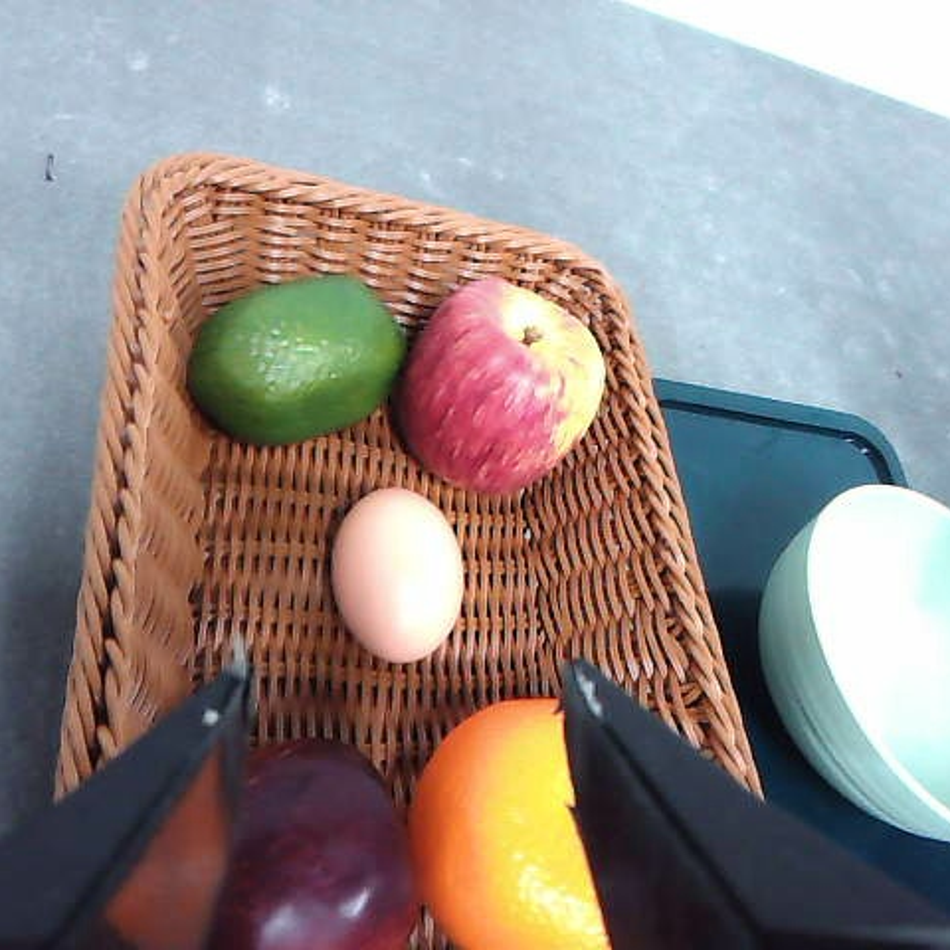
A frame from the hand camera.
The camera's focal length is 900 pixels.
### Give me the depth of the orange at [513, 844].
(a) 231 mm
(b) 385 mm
a

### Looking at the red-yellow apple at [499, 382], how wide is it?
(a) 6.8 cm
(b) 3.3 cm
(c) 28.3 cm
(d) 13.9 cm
a

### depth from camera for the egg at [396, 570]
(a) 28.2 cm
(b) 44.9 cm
a

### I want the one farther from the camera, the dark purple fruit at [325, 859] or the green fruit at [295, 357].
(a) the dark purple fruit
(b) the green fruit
b

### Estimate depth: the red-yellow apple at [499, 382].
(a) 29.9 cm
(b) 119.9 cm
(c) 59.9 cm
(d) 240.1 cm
a

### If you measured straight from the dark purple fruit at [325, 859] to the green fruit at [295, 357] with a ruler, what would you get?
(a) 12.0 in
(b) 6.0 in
b

